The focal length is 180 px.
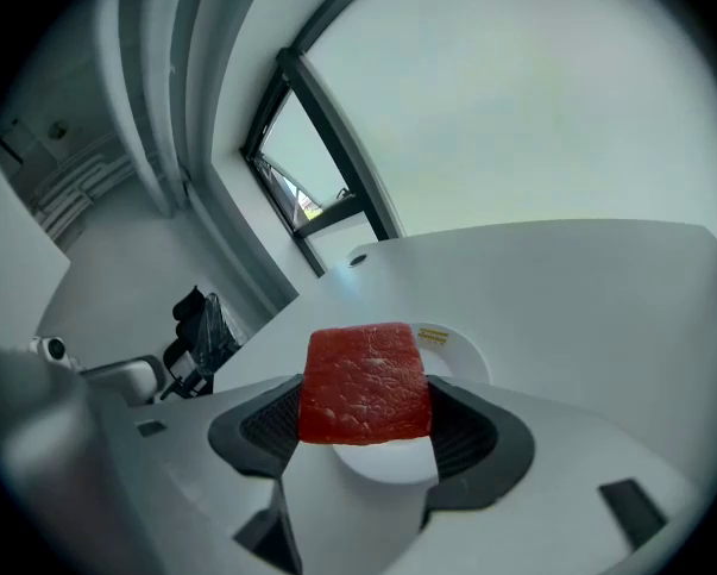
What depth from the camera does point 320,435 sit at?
7.2cm

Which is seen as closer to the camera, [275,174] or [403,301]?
[403,301]

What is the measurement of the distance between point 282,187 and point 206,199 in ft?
2.873

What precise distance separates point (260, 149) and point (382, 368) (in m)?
1.436

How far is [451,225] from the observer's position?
65.3 centimetres

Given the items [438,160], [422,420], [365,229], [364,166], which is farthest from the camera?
[365,229]

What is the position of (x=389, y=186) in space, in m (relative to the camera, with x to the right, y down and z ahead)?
(0.133, -0.438, 0.709)

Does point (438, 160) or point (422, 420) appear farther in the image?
point (438, 160)

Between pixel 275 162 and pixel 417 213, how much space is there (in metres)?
1.028

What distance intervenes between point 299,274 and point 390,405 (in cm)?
148.1

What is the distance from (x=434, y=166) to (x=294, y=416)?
29.08 inches

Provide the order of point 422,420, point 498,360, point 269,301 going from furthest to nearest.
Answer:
point 269,301 > point 498,360 > point 422,420

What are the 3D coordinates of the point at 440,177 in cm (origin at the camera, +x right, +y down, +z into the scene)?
(29.4, -39.5, 55.2)

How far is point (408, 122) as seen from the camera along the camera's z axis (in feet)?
1.553

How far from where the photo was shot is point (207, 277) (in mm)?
1651

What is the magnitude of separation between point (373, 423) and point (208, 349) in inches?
47.31

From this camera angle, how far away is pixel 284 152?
2.991 ft

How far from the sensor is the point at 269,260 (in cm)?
139.6

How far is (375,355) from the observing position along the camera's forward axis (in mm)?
90

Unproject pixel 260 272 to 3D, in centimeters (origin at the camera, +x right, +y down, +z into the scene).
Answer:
(-104.4, -16.4, 178.8)

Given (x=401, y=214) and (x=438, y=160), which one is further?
(x=401, y=214)

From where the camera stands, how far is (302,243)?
142.3 centimetres

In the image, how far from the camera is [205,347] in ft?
2.775
